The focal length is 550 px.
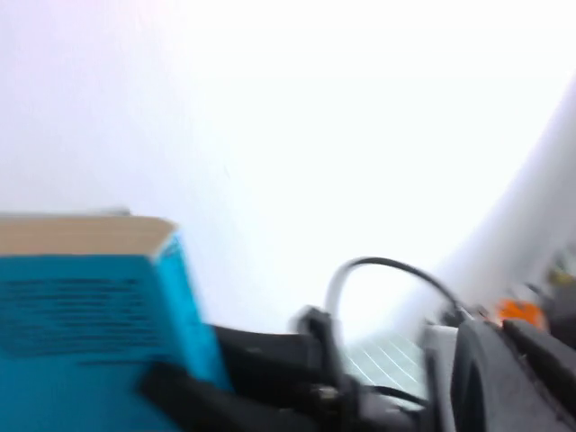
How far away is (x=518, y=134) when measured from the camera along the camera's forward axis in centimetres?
91.6

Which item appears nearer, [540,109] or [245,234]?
[245,234]

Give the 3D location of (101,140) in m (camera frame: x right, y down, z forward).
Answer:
(-0.165, -0.071, 0.480)

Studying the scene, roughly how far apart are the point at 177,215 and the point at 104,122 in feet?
0.43

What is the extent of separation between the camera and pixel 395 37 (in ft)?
2.12

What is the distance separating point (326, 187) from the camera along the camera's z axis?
69.3cm

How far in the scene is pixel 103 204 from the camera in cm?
51.0

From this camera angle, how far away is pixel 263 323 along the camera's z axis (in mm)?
742

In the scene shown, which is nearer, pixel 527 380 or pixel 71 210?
pixel 527 380

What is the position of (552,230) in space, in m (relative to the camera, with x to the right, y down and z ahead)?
(0.572, 0.018, 1.205)

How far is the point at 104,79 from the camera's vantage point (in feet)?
1.50

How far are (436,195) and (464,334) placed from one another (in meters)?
0.77

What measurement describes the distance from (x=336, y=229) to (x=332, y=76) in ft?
0.71

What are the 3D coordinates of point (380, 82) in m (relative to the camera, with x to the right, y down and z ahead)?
(0.109, -0.170, 0.663)

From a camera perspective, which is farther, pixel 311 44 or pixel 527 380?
pixel 311 44

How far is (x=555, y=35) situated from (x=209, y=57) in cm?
60.3

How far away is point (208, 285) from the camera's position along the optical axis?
2.112ft

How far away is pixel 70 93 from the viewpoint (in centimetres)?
44.4

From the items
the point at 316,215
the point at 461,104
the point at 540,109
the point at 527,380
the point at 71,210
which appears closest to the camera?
the point at 527,380

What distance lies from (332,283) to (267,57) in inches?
14.49

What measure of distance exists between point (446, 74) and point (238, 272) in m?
0.38

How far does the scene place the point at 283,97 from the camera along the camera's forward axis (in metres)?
0.59

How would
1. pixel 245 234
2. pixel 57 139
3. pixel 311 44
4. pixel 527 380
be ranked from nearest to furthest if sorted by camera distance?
1. pixel 527 380
2. pixel 57 139
3. pixel 311 44
4. pixel 245 234
